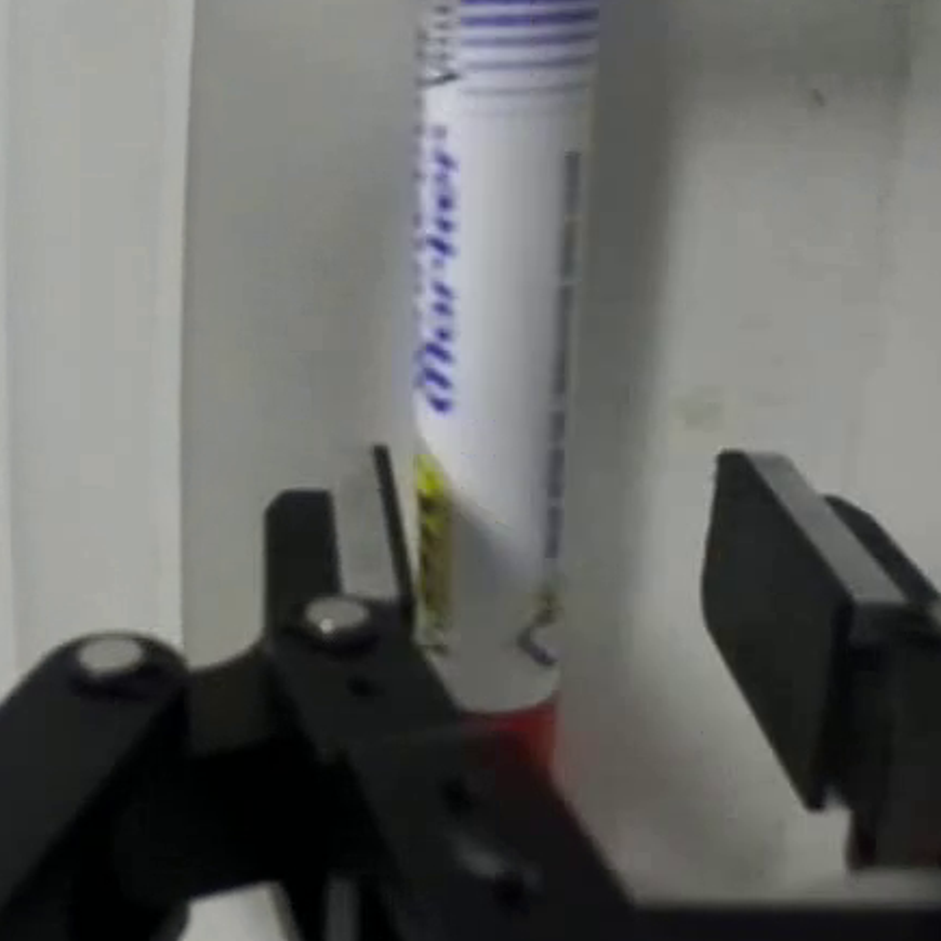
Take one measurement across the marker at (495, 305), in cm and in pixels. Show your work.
Physical size ≈ 1.7 cm
Edge pixels: (417, 304), (573, 306)
Apparent size = √((573 - 417)² + (306 - 304)²) = 156 px
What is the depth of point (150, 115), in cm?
19.9
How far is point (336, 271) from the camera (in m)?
0.20
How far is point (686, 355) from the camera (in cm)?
20.0
